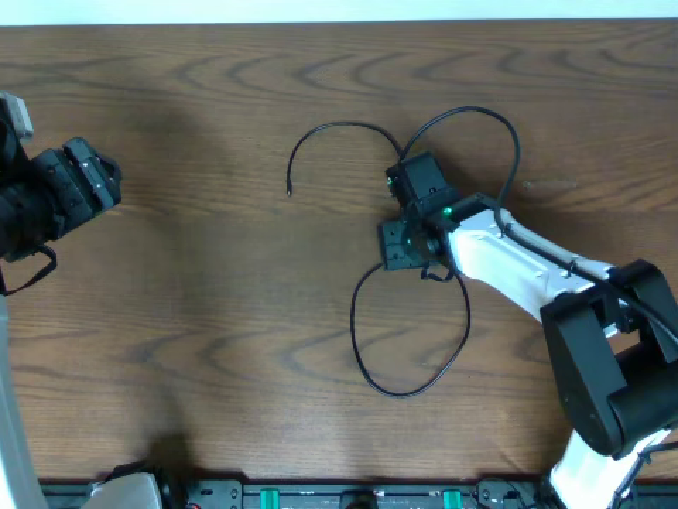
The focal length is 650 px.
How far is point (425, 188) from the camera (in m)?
0.730
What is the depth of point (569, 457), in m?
0.620
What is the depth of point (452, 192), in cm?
73.2
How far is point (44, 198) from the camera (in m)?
0.537
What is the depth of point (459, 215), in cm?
66.8
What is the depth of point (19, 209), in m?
0.503
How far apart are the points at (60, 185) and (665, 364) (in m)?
0.503
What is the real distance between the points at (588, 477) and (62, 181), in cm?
54.2
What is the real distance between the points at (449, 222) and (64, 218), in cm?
37.2
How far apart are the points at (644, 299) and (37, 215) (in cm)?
47.5
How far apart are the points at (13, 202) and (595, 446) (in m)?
0.491
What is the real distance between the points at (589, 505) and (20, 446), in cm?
52.2
